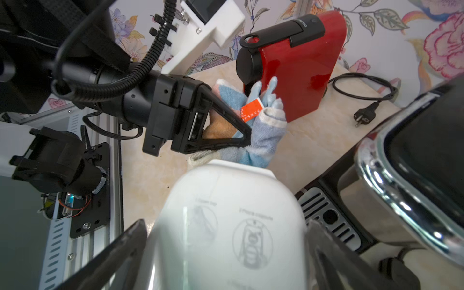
Is the plug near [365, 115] inside a full-height crop that spans from the image's left edge to the gripper?
No
Within the frame, could more equal-width items be lined up side by side to the right of the plug than to its left?
No
